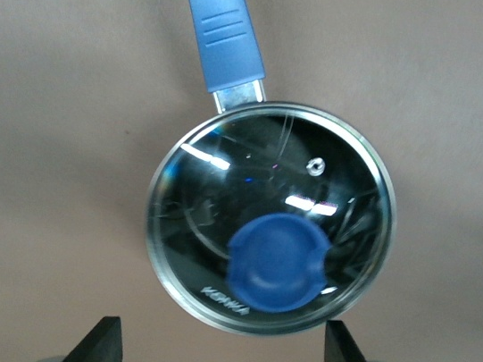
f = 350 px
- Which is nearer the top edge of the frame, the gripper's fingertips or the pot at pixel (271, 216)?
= the pot at pixel (271, 216)
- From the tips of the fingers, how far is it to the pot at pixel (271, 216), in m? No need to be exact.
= 0.07
